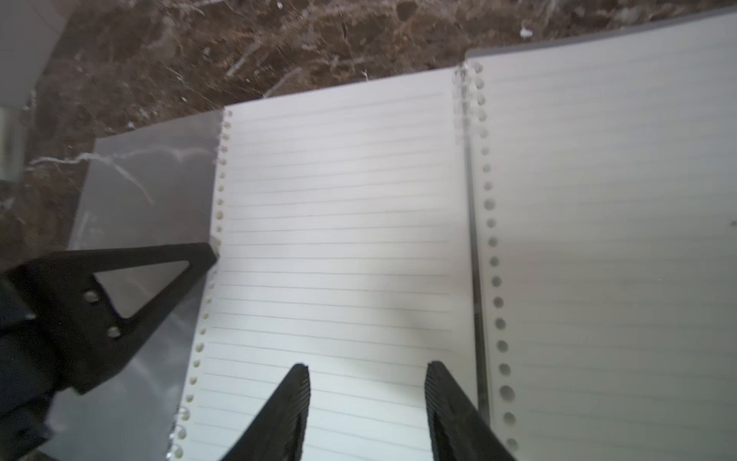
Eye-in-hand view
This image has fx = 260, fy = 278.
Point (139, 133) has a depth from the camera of 25.2 cm.
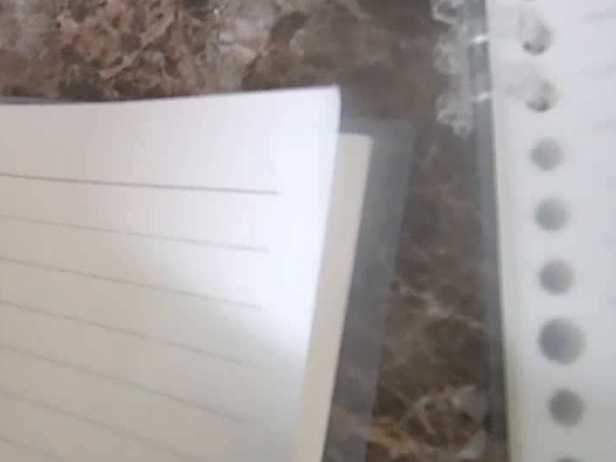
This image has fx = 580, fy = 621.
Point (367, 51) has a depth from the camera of 12.4 cm.
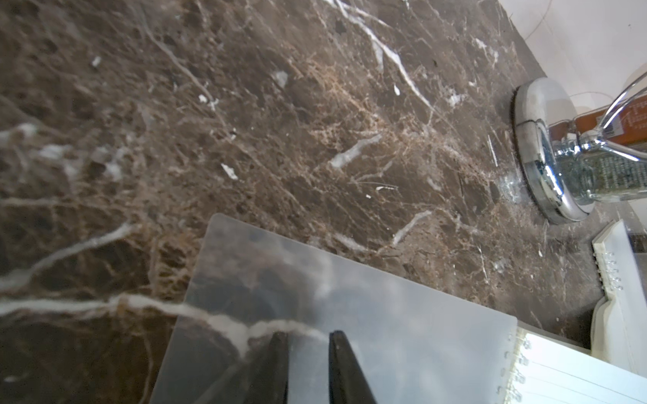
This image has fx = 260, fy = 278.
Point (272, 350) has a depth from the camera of 8.1 cm.
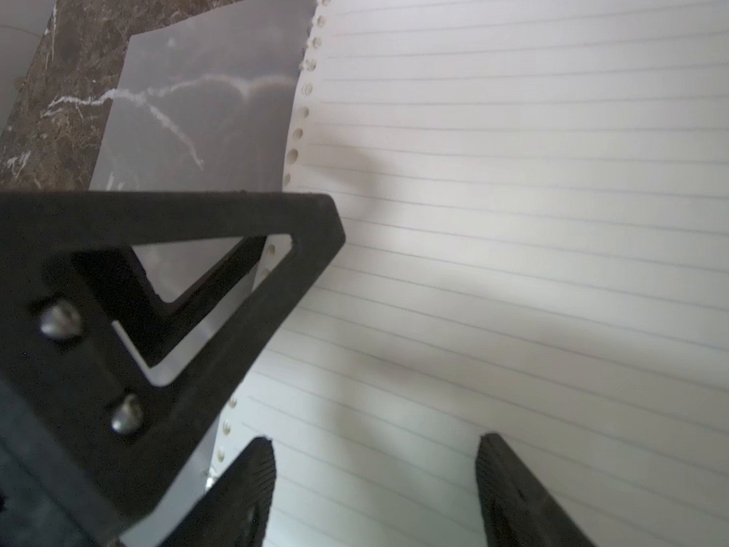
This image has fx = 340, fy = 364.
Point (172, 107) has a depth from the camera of 20.6 cm.
